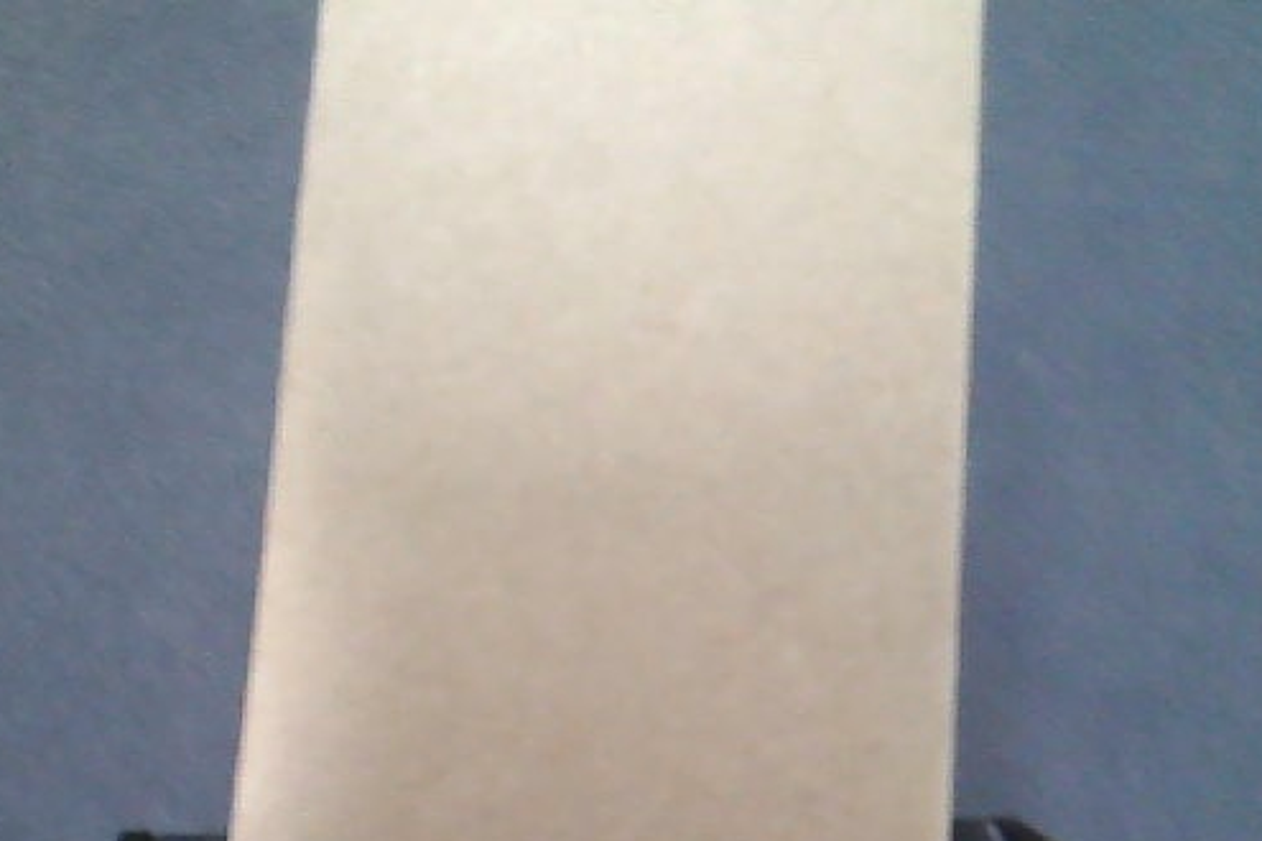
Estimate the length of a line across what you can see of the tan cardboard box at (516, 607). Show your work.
Actual span ≈ 5.1 cm
Edge pixels: (259, 597), (955, 626)
Span in the image = sqrt((955 - 259)^2 + (626 - 597)^2) = 697 px
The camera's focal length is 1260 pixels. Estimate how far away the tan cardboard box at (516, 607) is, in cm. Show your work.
Depth = focal length * actual span / span in the image = 1260 * 5.1 / 697 = 9.2 cm
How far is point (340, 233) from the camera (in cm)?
9.4
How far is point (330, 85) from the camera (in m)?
0.097
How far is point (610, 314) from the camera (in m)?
0.092
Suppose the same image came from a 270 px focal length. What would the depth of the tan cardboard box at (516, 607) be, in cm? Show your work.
Depth = focal length * actual span / span in the image = 270 * 5.1 / 697 = 2.0 cm
